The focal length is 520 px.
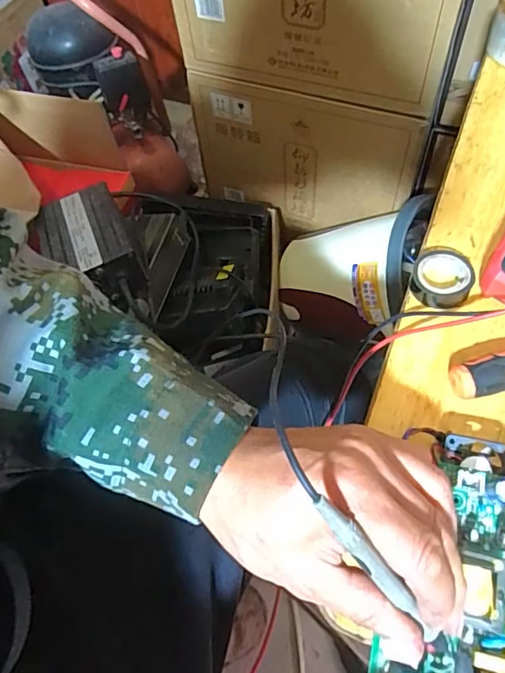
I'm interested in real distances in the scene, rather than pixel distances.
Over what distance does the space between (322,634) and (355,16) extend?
841 mm

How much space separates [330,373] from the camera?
1.697 ft

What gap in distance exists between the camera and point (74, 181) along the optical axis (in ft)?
2.941

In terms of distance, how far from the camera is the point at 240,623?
76.9cm

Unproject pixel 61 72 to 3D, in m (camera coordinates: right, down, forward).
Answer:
(-0.358, -0.518, 0.966)

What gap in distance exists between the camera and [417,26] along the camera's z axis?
22.15 inches

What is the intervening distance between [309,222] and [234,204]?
0.159 metres

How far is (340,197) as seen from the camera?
87.6cm

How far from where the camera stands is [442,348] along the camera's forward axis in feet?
1.248

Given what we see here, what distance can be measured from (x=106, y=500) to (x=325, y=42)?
0.592 m

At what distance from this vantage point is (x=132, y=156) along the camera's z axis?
965 millimetres

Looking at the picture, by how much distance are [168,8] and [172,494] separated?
112.8cm

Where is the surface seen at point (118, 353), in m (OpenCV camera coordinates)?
(-0.073, 0.005, 0.302)

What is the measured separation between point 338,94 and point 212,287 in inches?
13.21

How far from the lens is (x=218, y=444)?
285mm

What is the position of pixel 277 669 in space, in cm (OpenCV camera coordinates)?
(4.4, 44.9, 78.1)

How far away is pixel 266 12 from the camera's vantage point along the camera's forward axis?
2.039 feet

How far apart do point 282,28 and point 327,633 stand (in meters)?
0.842
